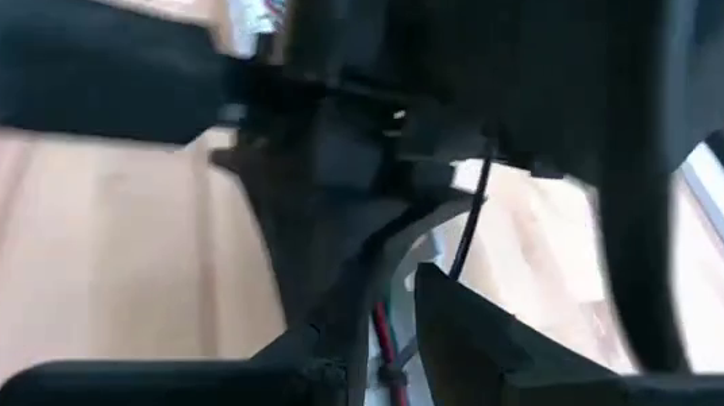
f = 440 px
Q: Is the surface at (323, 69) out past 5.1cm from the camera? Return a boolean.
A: True
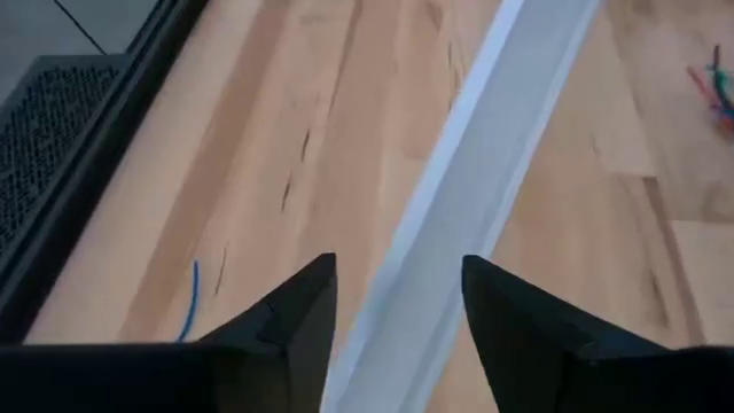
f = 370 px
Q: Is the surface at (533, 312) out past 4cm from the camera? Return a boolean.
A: True
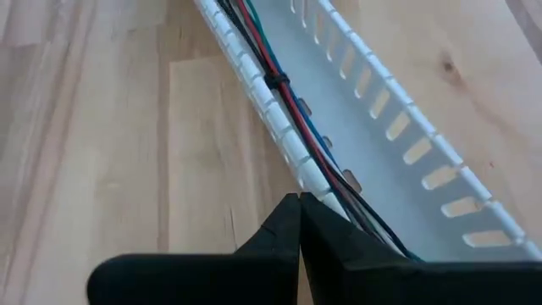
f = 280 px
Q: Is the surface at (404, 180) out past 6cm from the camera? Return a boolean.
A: True
